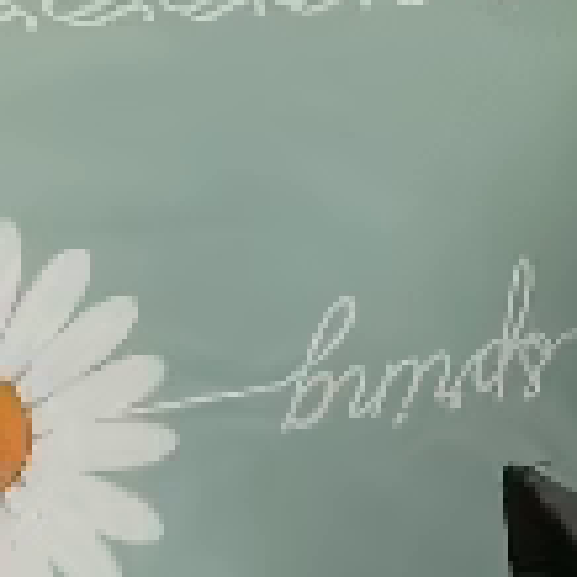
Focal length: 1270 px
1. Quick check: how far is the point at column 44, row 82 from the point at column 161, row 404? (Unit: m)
Around 0.097m.
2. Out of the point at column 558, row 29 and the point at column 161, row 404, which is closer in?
The point at column 161, row 404.
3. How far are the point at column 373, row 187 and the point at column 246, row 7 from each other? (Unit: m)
Around 0.066m.
